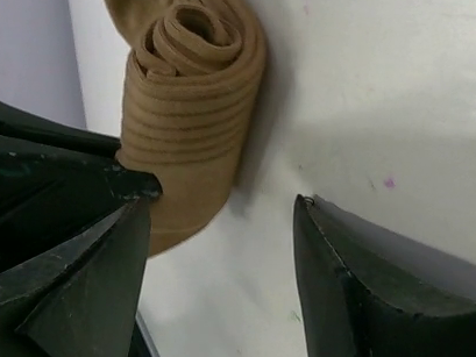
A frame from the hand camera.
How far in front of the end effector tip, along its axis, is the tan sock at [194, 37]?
0.043 metres

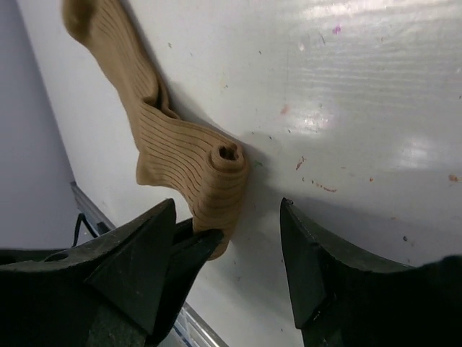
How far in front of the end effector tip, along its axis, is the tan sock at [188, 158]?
0.050 metres

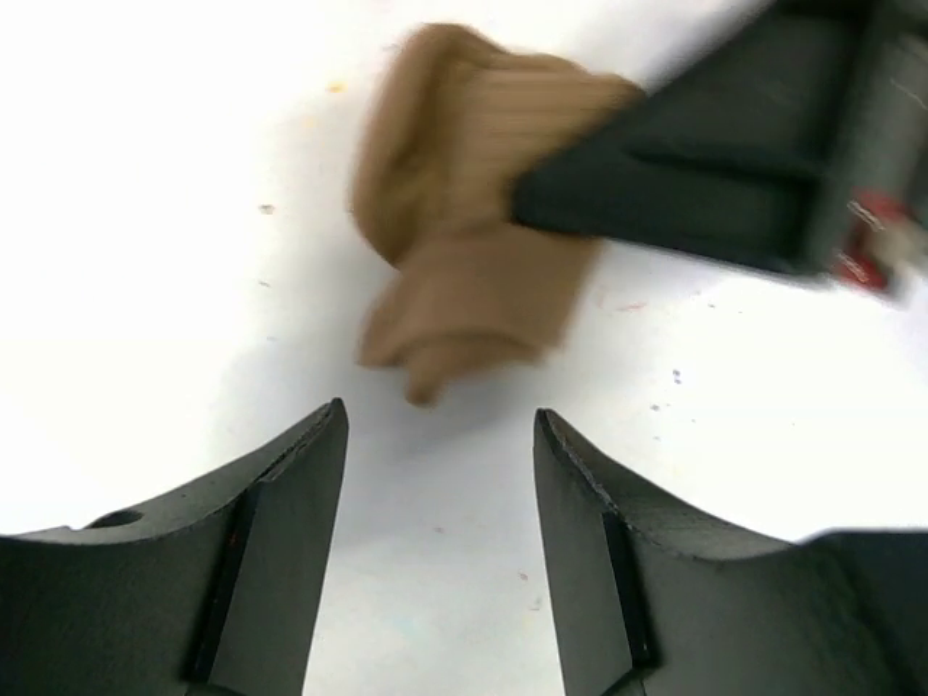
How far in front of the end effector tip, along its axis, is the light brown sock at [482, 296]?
0.031 metres

